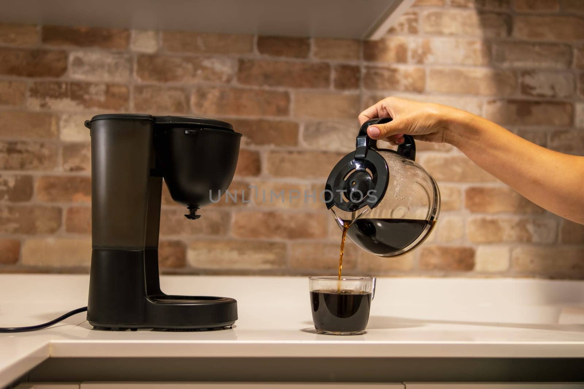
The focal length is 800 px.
Find the depth of the coffee maker base near (145, 297). I need it in m. Answer in a sentence. The distance between the lens and the coffee maker base near (145, 297) is 1.11 metres.
From this vantage point, how far off is point (76, 118)? I need it in m. Answer in a sentence. The z-distance from the camera to point (76, 118) is 1.54 metres.
How long would a straight line from the glass cup near (341, 304) to the coffee maker base near (145, 297) be? I need it in m. Answer in a sentence. A string stretched from the glass cup near (341, 304) to the coffee maker base near (145, 297) would measure 0.27 metres.
